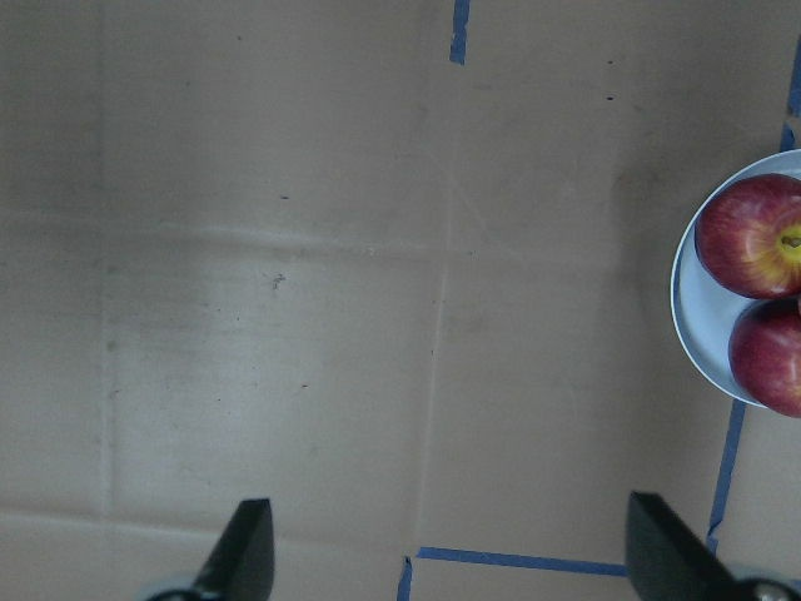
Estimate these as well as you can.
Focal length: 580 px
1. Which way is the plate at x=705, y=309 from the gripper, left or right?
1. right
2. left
1
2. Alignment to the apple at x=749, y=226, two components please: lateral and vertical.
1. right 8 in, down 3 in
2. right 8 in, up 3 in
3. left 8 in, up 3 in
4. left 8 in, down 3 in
2
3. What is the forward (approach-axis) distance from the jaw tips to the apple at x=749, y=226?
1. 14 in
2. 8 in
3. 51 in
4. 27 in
2
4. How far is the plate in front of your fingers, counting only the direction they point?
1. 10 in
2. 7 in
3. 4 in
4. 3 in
1
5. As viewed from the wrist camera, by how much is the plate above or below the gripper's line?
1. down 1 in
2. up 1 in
2
